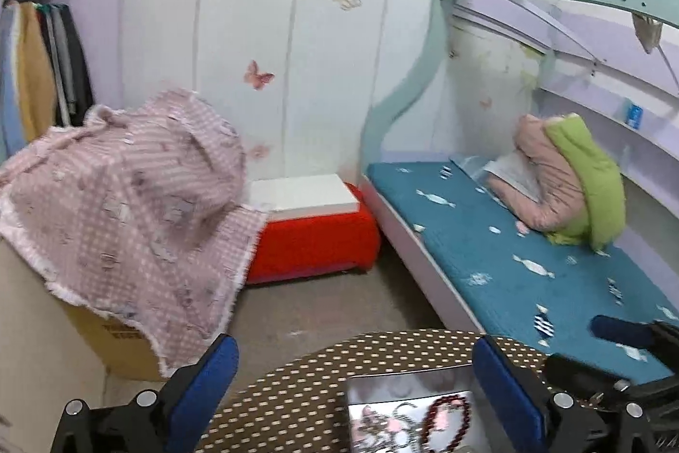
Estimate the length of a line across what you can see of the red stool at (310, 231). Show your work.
Physical size ≈ 49.5 cm
Opposite edges: (260, 238), (377, 224)
Size in the image = √((377 − 260)² + (238 − 224)²) = 118 px
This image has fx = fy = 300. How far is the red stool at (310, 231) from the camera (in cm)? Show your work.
Distance from the camera = focal length × physical size ÷ size in the image = 300 × 49.5 ÷ 118 = 125.8 cm
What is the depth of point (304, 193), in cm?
124.3
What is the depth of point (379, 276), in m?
1.452
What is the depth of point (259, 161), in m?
1.270
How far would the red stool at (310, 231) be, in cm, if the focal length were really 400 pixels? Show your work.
Distance from the camera = focal length × physical size ÷ size in the image = 400 × 49.5 ÷ 118 = 167.8 cm
